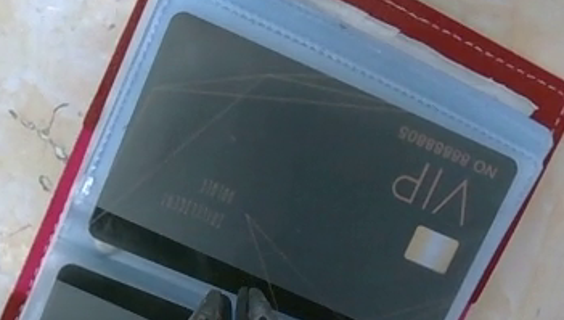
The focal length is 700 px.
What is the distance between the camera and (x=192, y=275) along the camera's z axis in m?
0.157

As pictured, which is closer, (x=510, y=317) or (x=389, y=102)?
(x=389, y=102)

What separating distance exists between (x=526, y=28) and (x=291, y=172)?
0.067 m

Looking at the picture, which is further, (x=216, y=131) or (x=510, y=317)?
(x=510, y=317)

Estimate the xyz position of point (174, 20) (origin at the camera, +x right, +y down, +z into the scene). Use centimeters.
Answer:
(-2.3, -3.0, 15.1)

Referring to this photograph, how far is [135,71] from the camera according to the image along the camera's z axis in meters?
0.152

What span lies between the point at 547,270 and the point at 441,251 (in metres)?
0.035

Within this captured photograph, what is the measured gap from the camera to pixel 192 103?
0.503 ft

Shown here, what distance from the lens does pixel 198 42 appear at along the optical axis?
0.499 ft

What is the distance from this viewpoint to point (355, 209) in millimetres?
159

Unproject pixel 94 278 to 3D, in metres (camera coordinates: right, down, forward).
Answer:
(-0.042, 0.027, 0.154)

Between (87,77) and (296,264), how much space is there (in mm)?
64

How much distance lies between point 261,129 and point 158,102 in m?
0.023

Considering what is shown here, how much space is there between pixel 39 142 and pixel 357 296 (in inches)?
3.25

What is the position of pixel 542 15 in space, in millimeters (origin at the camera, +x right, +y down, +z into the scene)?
(62, -34, 171)

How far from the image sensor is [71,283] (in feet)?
0.501

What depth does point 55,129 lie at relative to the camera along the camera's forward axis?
0.527 feet

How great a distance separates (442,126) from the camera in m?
0.160

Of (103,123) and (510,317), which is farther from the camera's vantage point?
(510,317)

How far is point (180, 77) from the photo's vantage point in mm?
152

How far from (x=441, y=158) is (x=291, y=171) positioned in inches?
1.35
